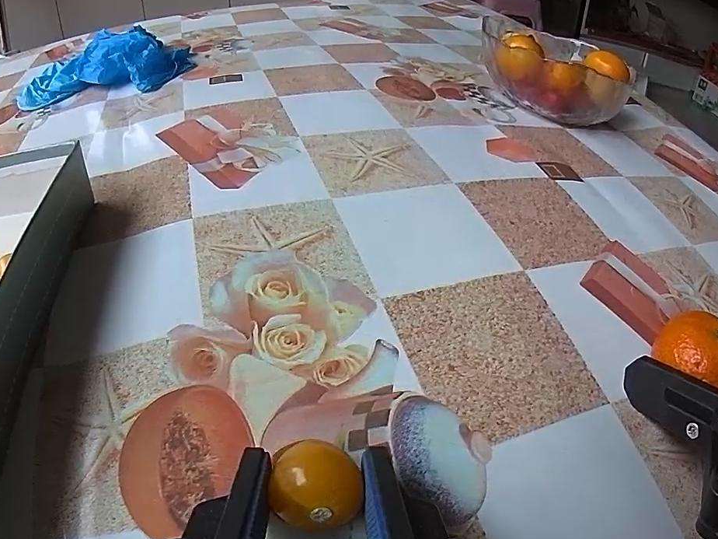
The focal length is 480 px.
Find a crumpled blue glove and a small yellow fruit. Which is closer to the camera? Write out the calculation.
Crumpled blue glove: at (107, 64), depth ≈ 31.2 cm
Small yellow fruit: at (315, 486), depth ≈ 10.7 cm
Depths: 10.7 < 31.2
Closer to the camera: small yellow fruit
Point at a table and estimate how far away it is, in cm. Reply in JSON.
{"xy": [468, 243], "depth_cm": 19.2}
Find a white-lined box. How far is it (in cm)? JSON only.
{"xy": [18, 352], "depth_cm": 14.1}
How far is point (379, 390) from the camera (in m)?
0.146
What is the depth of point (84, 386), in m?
0.147
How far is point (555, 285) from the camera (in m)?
0.176
